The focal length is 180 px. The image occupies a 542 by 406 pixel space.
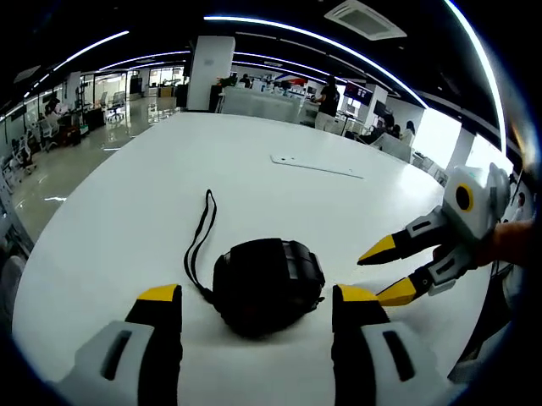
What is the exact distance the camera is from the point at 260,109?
938mm

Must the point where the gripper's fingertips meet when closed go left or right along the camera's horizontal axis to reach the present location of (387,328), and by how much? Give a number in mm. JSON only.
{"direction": "right", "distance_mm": 45}

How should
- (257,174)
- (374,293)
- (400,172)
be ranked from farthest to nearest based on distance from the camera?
(400,172) > (257,174) > (374,293)

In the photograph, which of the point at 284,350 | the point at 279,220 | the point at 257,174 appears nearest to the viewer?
the point at 284,350

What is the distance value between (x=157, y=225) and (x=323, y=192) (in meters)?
0.319

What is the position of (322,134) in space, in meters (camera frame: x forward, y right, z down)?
(0.888, 0.307, -0.387)

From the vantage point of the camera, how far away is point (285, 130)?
0.760m

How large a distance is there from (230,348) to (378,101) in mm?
4677

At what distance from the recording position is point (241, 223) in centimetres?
24.8

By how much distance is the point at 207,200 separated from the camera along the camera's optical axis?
0.268m

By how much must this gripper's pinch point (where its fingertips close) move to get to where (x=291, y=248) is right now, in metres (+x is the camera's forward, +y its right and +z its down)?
(0.005, 0.014, -0.029)

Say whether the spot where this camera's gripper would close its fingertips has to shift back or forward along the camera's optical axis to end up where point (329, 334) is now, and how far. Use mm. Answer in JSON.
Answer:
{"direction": "forward", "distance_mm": 24}

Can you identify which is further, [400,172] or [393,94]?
[393,94]

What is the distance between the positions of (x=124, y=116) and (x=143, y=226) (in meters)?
5.120

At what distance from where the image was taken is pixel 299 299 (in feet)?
0.364

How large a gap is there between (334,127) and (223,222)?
11.105 feet

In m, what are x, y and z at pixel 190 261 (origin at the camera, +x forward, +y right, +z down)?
(0.183, -0.086, 0.064)

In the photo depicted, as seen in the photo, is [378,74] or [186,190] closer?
[186,190]

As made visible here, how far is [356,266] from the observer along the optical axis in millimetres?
220

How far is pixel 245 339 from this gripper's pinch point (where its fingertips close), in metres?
0.069

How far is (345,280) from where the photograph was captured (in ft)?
0.653

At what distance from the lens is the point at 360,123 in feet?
11.497

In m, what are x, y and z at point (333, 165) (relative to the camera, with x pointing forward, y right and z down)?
(0.515, 0.208, -0.125)

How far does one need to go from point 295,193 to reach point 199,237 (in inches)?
7.89

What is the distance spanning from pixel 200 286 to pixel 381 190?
533 millimetres

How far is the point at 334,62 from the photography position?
3.975m
